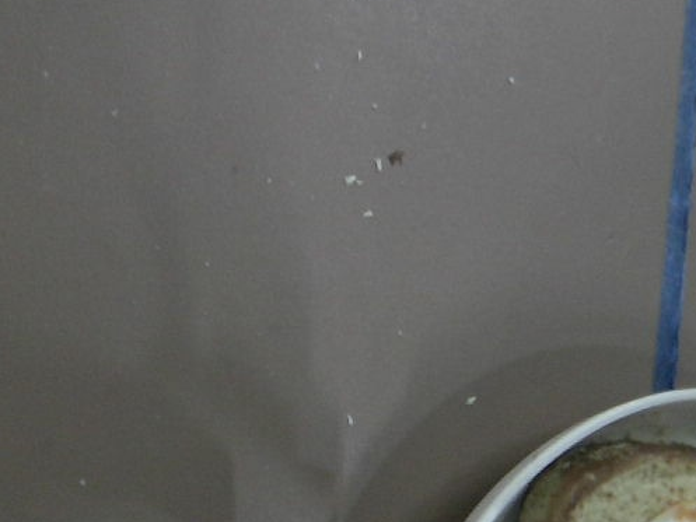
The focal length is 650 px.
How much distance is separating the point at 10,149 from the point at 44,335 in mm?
47

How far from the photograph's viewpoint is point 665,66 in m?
0.24

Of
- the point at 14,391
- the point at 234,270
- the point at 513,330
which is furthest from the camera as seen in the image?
the point at 513,330

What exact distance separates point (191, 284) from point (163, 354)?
0.065 feet

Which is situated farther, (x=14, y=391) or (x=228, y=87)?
(x=228, y=87)

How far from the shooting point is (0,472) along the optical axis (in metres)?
0.16

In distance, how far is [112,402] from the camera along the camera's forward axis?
0.17 meters

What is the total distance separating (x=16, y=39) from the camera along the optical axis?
16.2cm

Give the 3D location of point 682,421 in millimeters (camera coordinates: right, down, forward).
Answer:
(103, 49, 203)

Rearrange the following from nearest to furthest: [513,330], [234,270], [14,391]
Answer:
1. [14,391]
2. [234,270]
3. [513,330]

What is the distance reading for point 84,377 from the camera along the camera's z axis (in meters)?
0.16

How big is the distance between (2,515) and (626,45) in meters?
0.24

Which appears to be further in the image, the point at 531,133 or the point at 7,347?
the point at 531,133

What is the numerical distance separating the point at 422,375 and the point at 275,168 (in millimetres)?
75

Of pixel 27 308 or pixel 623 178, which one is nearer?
pixel 27 308

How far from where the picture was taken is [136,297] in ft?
0.56

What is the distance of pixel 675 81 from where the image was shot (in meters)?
0.24

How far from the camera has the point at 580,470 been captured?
7.34 inches

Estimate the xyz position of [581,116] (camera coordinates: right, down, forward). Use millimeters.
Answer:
(79, -49, 223)

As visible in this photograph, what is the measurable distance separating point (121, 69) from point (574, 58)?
0.484ft

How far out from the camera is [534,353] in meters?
0.21

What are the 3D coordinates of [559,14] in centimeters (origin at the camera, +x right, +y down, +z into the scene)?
(7.1, -8.3, 22.2)

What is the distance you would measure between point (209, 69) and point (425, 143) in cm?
6.8
